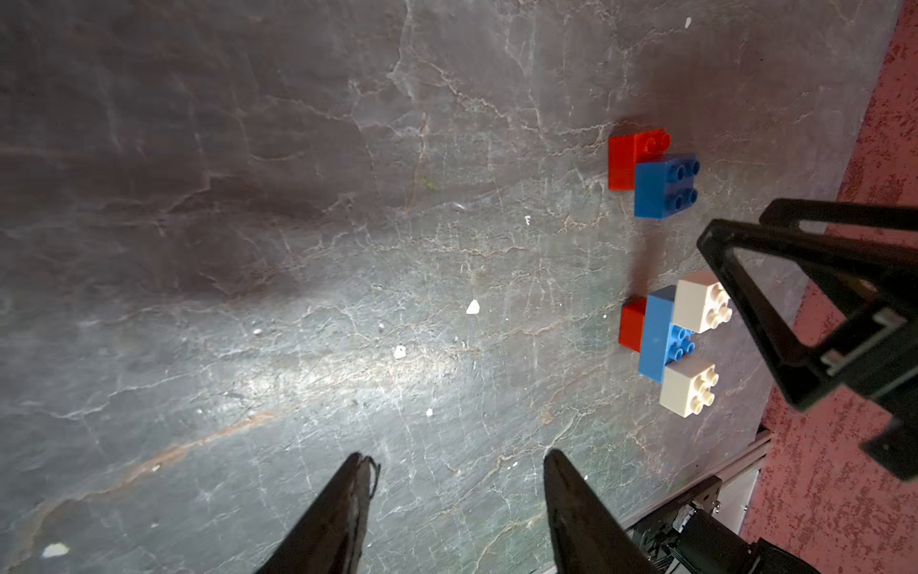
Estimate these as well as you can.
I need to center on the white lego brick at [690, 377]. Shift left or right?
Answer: Right
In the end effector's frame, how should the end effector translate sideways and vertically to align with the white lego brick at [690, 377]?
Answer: Right 16.5 centimeters, down 6.9 centimeters
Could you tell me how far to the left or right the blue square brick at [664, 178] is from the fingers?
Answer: Right 12.3 centimeters
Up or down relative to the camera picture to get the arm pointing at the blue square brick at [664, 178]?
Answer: Up
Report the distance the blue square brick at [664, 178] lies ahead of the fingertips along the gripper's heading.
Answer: 13.4 centimeters
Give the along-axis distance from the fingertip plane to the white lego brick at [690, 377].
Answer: 11.3 centimeters
